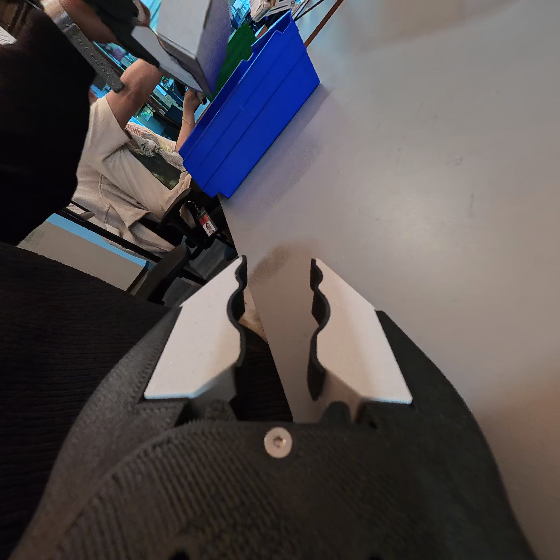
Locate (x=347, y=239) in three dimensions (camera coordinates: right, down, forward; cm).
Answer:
(5.9, -3.6, 20.6)

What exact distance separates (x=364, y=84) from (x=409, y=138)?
170 millimetres

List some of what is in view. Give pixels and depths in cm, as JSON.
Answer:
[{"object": "dark sleeve", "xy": [36, 121], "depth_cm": 32.0}, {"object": "box", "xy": [194, 39], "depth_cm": 30.8}, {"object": "bin", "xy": [251, 112], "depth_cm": 39.7}, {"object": "beige shirt", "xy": [121, 169], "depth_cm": 95.7}, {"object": "black chair", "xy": [169, 272], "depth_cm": 41.4}, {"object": "grey table", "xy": [424, 181], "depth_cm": 17.9}]

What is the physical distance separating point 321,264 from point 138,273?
412.1 cm

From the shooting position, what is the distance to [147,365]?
70mm

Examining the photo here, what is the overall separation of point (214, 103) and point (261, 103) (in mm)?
189

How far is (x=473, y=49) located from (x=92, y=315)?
16.57 inches

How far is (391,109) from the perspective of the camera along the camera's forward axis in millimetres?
249

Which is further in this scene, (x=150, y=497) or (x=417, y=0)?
(x=417, y=0)

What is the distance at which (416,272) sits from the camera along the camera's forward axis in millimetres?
151

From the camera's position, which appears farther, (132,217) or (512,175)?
(132,217)

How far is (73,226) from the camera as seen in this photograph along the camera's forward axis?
302.4 centimetres

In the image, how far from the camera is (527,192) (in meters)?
0.130

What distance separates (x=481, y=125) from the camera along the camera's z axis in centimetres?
16.8

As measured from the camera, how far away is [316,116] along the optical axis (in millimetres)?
374

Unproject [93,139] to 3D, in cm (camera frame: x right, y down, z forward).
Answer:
(-67.8, -51.1, 85.4)

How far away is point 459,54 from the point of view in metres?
0.217

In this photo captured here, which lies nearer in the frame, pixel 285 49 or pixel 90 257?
pixel 285 49
